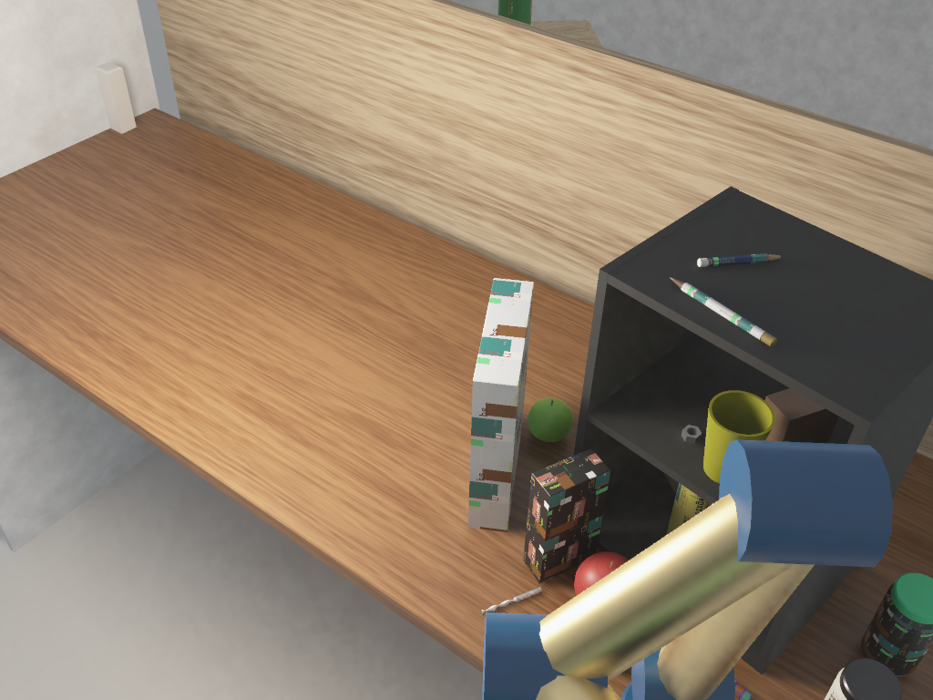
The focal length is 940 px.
the pen at [726, 313] camera range (centimeters): 93.9
the spot at [185, 101] camera range (centimeters): 220.6
the cup at [737, 419] camera range (centimeters): 105.6
the spot at [604, 554] camera range (centimeters): 116.2
the pencil at [736, 260] camera range (centimeters): 100.9
the spot at [201, 634] camera range (centimeters): 221.1
estimated depth of the spot at [507, 321] (centimeters): 117.9
more remote of the spot at [405, 185] and the spot at [843, 644]: spot at [405, 185]
